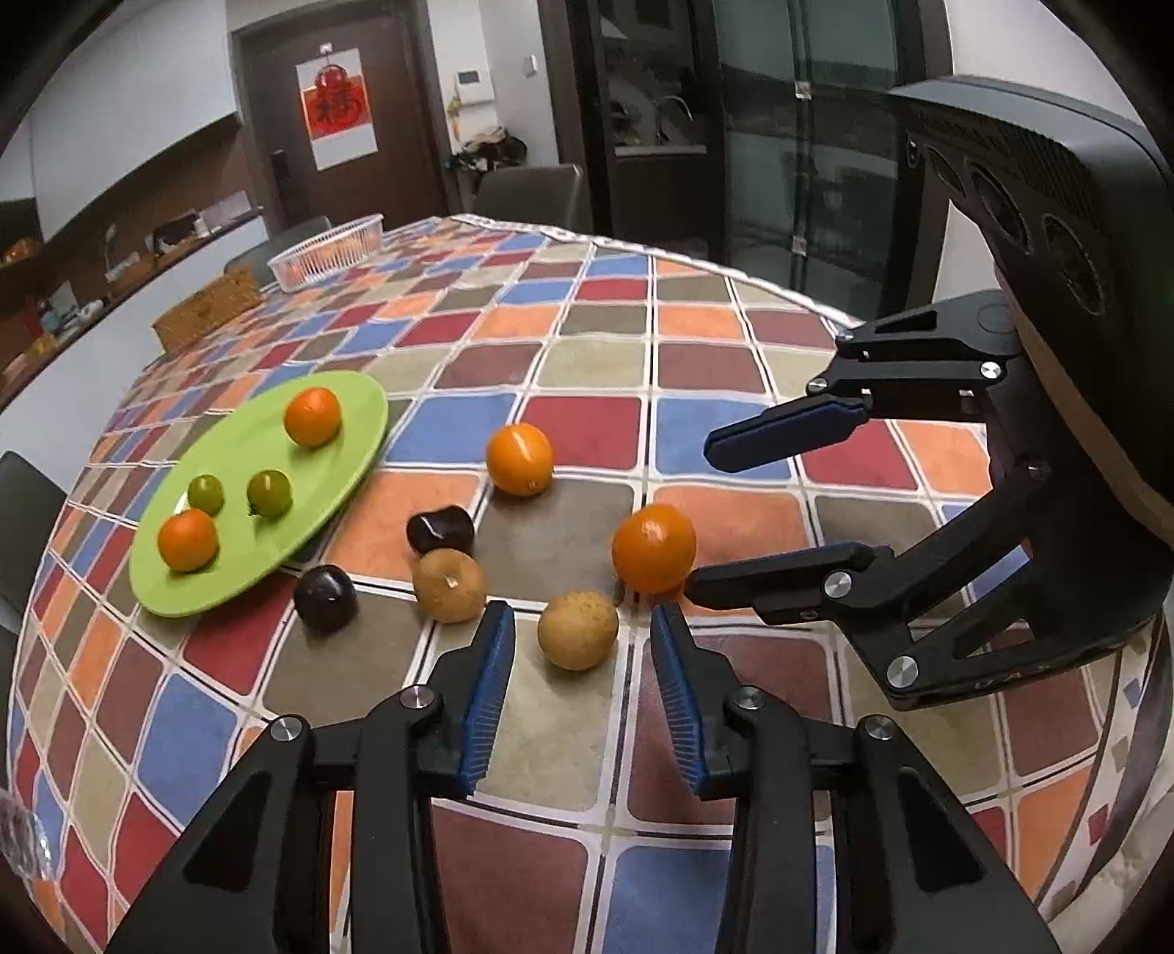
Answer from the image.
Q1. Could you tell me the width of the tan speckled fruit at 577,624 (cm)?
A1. I'd estimate 2.6 cm.

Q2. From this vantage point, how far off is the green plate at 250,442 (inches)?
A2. Somewhere near 10.9 in.

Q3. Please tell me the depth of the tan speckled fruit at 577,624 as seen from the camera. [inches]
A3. That's 5.5 in.

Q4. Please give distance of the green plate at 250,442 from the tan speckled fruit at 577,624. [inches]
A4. ~11.8 in

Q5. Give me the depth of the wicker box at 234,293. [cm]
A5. It's roughly 65.2 cm from the lens.

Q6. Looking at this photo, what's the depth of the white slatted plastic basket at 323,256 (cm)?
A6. It's roughly 66.9 cm from the lens.

